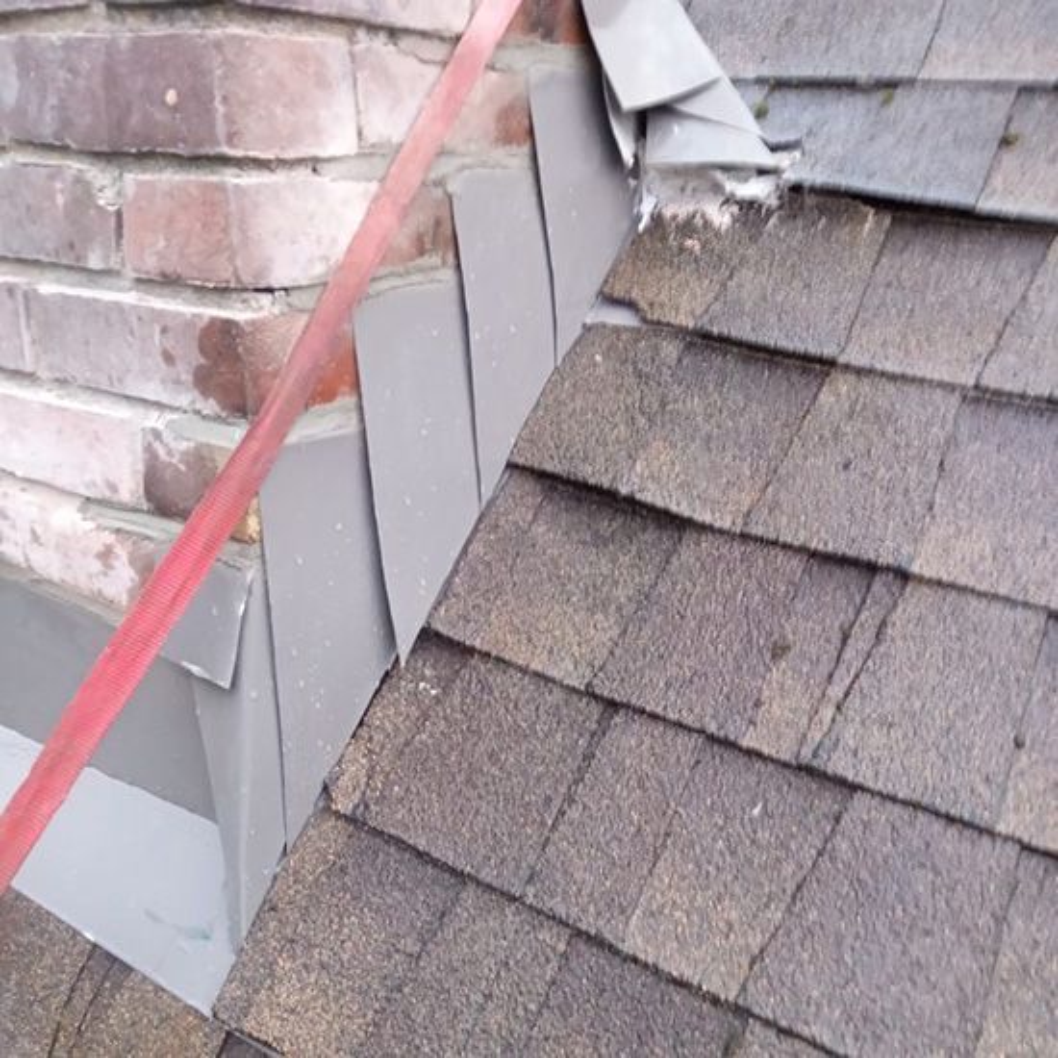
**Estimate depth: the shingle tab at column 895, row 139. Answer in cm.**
approx. 119.5 centimetres

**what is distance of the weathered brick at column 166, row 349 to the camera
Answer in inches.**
approx. 41.7 inches

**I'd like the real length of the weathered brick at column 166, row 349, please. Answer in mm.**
approx. 204 millimetres

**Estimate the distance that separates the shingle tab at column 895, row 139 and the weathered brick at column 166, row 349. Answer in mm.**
approx. 528 millimetres

